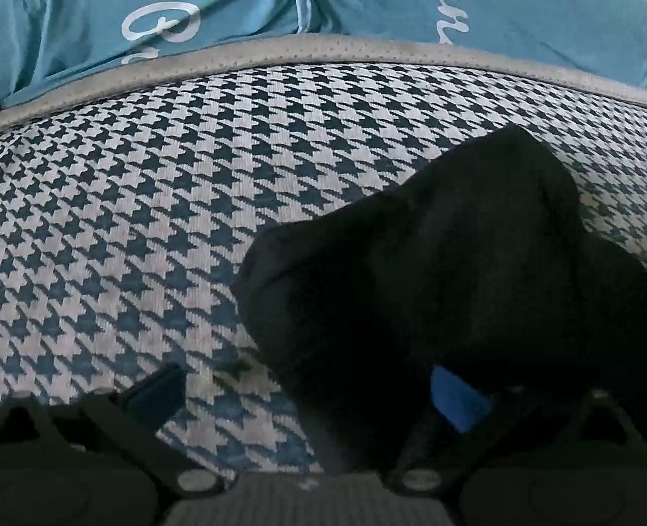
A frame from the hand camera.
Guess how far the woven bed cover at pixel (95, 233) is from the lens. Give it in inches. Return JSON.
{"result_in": 7.6}

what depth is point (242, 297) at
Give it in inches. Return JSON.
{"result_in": 5.6}

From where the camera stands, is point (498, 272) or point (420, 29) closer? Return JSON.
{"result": "point (498, 272)"}

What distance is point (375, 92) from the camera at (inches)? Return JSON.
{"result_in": 10.9}

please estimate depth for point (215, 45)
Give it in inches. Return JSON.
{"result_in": 11.6}

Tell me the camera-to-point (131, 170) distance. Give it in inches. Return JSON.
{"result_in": 8.7}

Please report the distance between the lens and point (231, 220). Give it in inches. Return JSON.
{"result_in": 7.9}

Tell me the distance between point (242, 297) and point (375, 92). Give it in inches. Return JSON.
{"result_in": 8.4}

